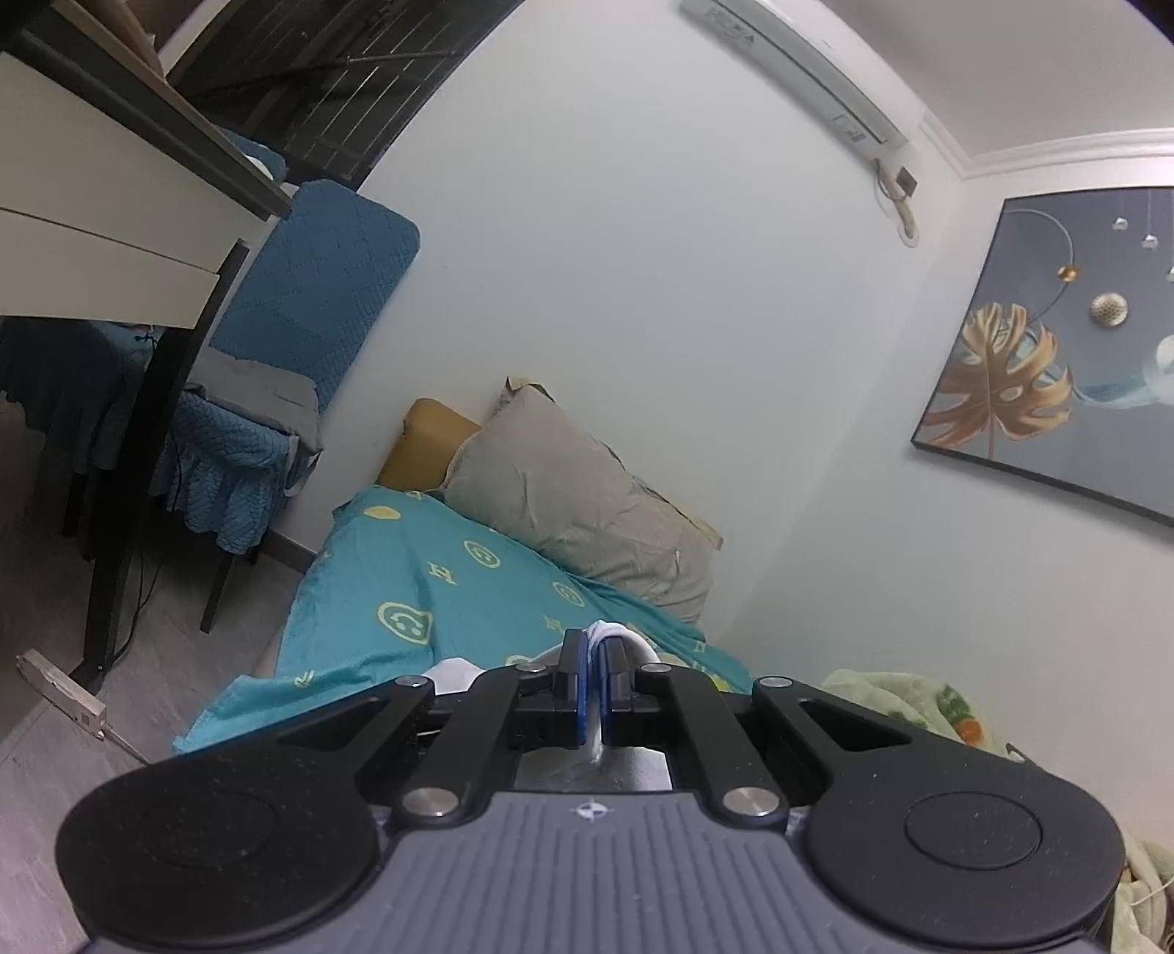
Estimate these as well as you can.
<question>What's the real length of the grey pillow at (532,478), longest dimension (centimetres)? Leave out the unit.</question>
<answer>65.8</answer>
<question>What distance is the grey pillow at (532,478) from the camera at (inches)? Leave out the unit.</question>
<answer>46.7</answer>
